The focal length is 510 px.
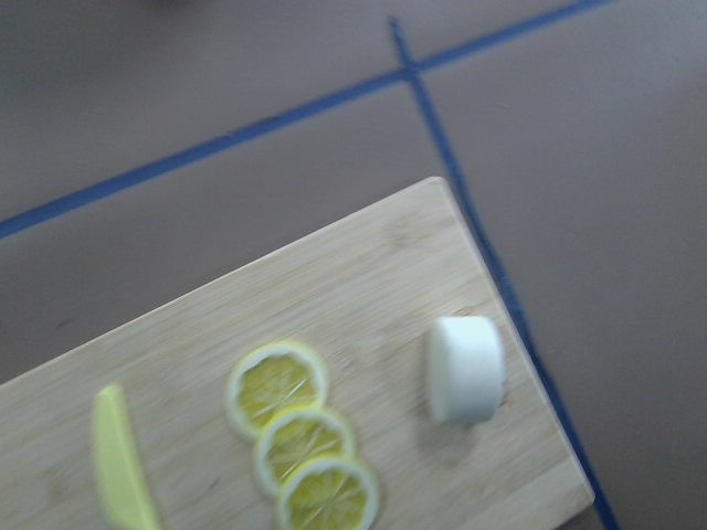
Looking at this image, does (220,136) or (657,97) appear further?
(657,97)

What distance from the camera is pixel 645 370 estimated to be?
1.183 feet

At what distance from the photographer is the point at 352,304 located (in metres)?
0.322

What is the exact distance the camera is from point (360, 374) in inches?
12.53

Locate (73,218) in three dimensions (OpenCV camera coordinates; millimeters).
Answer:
(-173, -31, 316)

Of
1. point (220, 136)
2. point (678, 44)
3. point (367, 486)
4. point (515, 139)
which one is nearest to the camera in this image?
point (367, 486)

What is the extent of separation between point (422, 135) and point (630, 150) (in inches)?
6.15

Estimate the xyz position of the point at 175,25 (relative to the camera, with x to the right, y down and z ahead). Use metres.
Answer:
(-0.117, -0.159, 0.336)

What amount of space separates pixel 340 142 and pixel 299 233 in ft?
0.222

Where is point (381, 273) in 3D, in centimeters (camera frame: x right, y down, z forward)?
(1.8, 0.3, 32.6)

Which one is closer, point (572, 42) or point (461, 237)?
point (461, 237)

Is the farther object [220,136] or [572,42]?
[572,42]

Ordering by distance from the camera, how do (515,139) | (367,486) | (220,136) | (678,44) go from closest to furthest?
1. (367,486)
2. (220,136)
3. (515,139)
4. (678,44)

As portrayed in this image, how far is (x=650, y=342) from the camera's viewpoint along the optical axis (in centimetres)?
36.3

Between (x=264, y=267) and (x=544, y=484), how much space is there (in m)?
0.227

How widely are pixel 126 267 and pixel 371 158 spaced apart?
17.2cm

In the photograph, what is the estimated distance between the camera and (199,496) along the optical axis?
29.6 cm

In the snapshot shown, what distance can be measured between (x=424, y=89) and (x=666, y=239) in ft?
0.676

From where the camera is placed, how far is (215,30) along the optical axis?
1.116 feet

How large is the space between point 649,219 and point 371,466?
10.35 inches

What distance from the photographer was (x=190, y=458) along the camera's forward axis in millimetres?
298

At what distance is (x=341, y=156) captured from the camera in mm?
344

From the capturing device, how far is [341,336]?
31.9 centimetres
